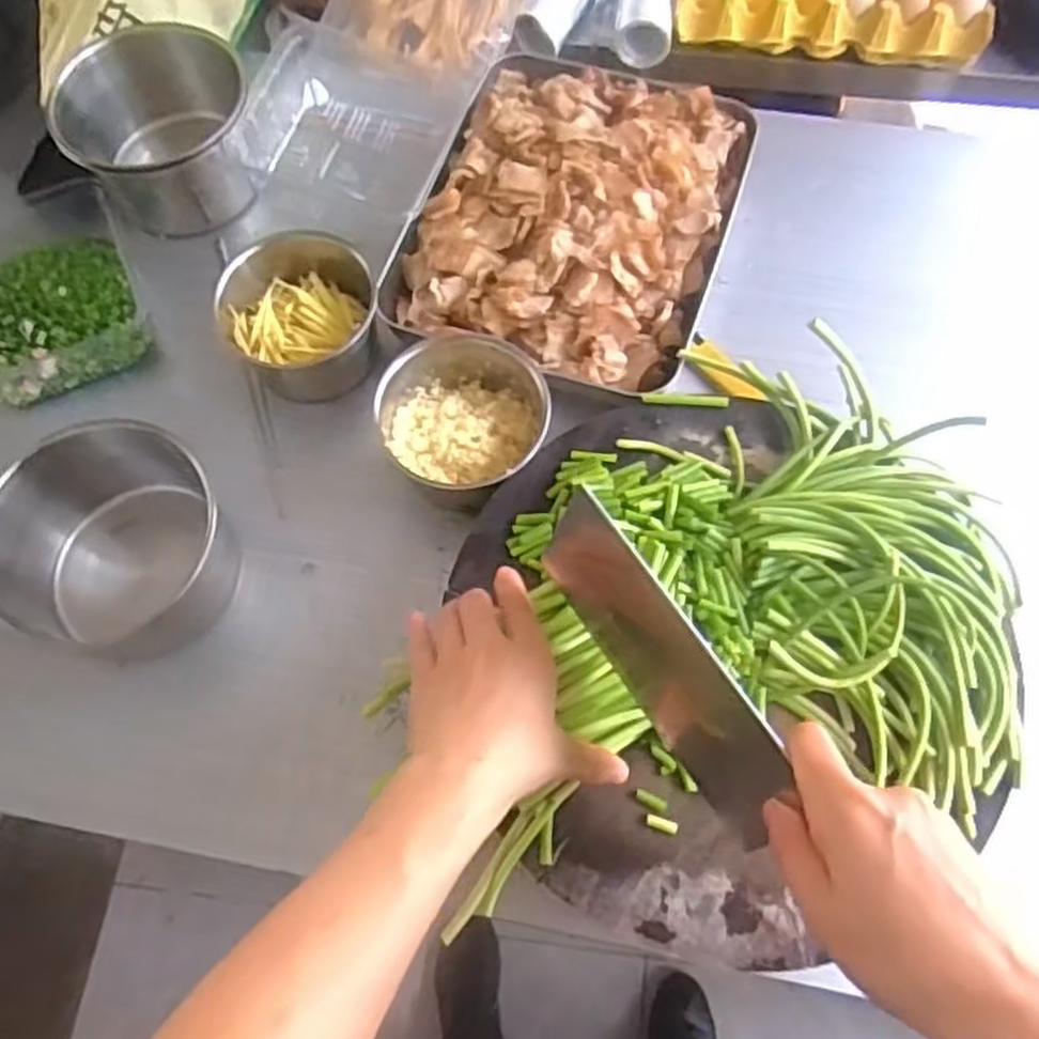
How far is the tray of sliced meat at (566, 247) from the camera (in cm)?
67.1
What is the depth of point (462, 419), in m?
0.57
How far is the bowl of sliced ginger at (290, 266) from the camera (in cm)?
64.2
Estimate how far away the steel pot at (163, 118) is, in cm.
69.0
